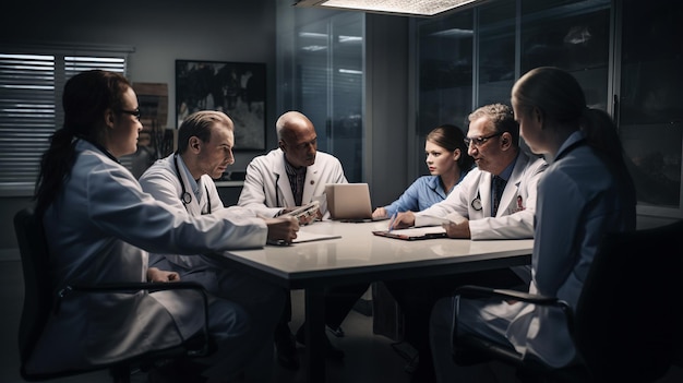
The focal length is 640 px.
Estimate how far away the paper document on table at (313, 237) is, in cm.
251.6
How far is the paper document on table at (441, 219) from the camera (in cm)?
292.4
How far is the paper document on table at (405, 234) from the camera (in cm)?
258.0
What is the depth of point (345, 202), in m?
3.174
